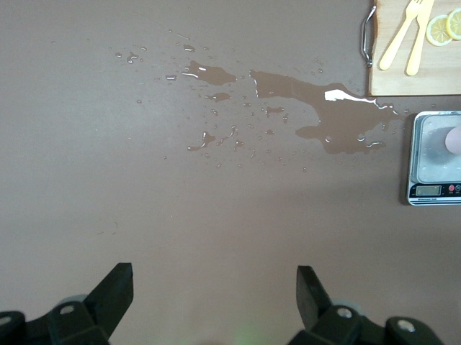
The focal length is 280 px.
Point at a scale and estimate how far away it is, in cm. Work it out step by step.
Position in the image: (434, 172)
Edges: (433, 111), (433, 204)
Apparent span = 204 − 111 = 93 px
Actual span ≈ 20.0 cm
Depth = focal length × actual span ÷ apparent span = 280 × 20.0 ÷ 93 = 60.2 cm
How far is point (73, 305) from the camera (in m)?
0.107
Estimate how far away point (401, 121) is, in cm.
59.8
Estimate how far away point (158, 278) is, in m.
0.656
